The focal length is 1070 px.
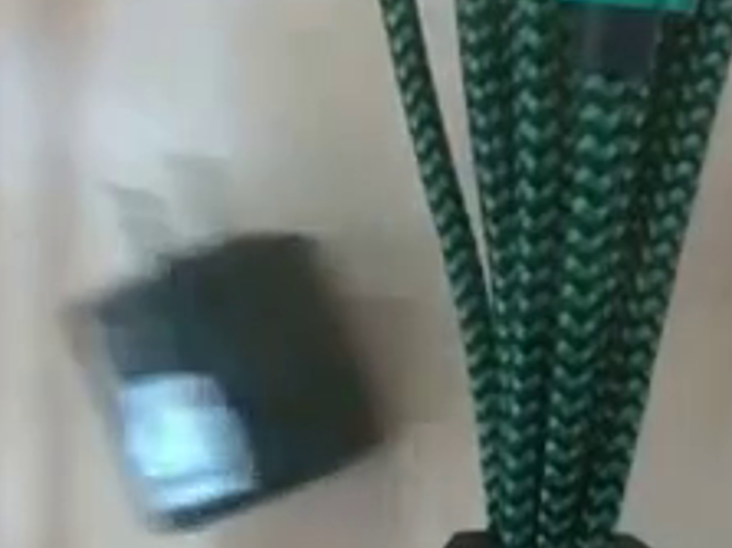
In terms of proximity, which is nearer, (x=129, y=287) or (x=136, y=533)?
(x=129, y=287)

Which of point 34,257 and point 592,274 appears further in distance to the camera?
point 34,257

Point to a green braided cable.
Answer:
[539,188]

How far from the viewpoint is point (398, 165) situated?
0.174 m

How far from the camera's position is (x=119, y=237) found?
20.4 cm

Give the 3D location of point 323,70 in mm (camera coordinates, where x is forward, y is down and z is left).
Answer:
(180, -32, 6)

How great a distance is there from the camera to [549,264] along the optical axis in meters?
0.090

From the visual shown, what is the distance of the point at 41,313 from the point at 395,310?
7.9 centimetres

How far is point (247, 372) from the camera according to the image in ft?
0.499

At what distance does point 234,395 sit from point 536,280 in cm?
7.3

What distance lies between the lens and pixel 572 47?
0.288 ft

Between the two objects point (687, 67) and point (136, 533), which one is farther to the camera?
point (136, 533)

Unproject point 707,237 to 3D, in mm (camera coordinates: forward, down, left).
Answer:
(150, -5, -48)

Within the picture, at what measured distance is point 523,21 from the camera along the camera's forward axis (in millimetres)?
90

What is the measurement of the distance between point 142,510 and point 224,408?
63 millimetres

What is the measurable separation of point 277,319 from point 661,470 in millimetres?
61

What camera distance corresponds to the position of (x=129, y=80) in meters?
0.200

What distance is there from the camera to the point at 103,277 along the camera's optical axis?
207 mm
